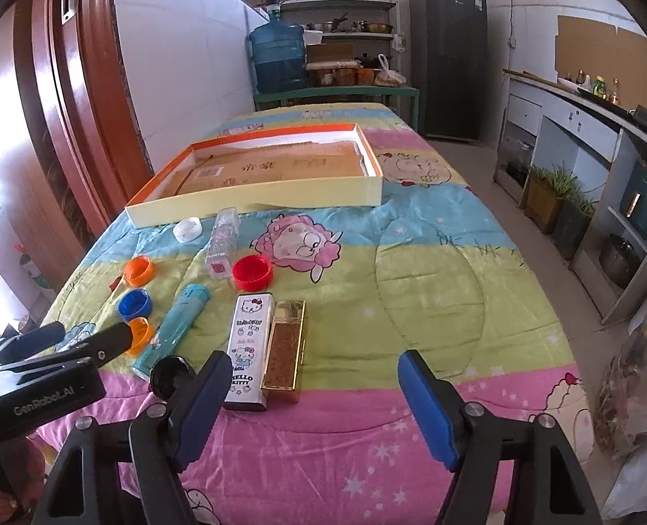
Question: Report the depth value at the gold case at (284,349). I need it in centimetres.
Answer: From where the picture was taken, the gold case at (284,349) is about 14.4 cm away.

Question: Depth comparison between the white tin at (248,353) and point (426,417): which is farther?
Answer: Seen from the camera, of the white tin at (248,353) and point (426,417) the further one is the white tin at (248,353).

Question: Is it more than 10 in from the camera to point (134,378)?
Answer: no

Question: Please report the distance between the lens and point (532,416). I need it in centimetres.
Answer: From the viewpoint of this photo, point (532,416) is 10.7 cm away.

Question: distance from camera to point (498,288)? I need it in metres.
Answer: Relative to the camera, point (498,288) sits at a depth of 0.184 m.

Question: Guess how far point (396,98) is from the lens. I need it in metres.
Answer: Seen from the camera, point (396,98) lies at a depth of 2.035 m.

